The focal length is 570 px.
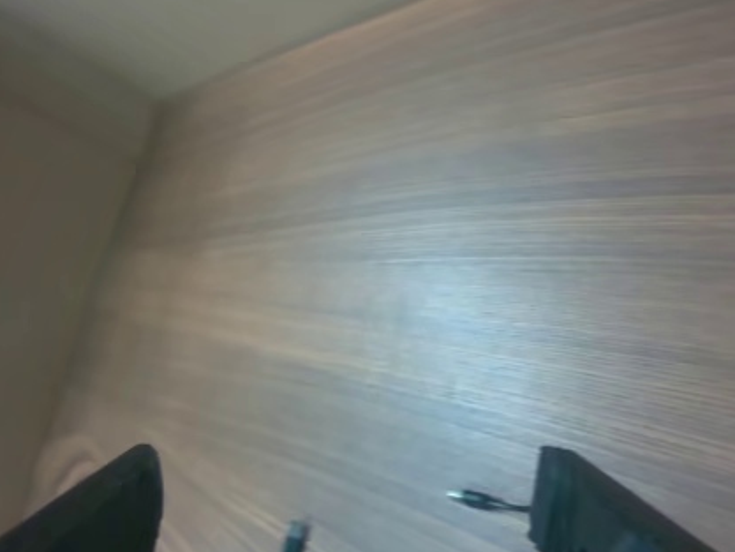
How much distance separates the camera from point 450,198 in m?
0.473

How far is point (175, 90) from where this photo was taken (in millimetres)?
937

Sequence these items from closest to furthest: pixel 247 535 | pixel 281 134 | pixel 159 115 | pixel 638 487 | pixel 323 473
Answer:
pixel 638 487 < pixel 323 473 < pixel 247 535 < pixel 281 134 < pixel 159 115

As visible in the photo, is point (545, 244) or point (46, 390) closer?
point (545, 244)

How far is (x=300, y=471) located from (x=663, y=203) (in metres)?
0.350

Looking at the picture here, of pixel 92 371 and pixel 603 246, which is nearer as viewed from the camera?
pixel 603 246

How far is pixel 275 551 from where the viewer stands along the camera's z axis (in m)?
0.486

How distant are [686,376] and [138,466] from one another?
315mm

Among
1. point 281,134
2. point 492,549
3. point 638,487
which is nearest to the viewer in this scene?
point 638,487

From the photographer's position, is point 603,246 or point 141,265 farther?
point 141,265

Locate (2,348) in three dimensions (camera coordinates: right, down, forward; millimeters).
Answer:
(-540, 107, 831)

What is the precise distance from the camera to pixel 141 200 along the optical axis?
0.913m

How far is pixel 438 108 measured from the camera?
20.25 inches

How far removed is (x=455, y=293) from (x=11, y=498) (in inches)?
31.64

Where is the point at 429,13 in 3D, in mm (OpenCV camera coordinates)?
(61, -262, 563)

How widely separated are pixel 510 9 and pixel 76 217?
2.387ft

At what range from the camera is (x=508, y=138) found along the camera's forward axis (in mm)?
452

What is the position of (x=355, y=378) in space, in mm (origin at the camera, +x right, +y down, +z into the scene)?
(-11, 86, 484)

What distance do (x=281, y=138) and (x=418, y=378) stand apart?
37.1cm

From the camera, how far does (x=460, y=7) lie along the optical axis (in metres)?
0.536

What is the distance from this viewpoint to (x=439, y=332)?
43.9cm

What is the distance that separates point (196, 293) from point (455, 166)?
381 millimetres

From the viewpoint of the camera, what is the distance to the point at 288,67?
72.1 cm
